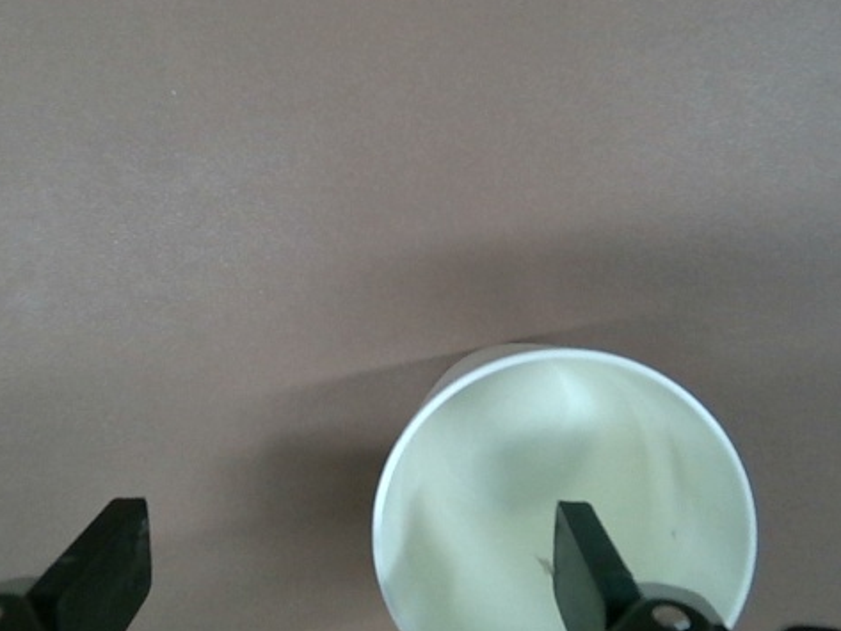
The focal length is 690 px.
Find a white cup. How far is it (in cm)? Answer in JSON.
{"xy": [521, 431], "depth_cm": 22.0}
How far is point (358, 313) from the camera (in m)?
0.221
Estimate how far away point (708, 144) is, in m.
0.219
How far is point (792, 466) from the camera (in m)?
0.222
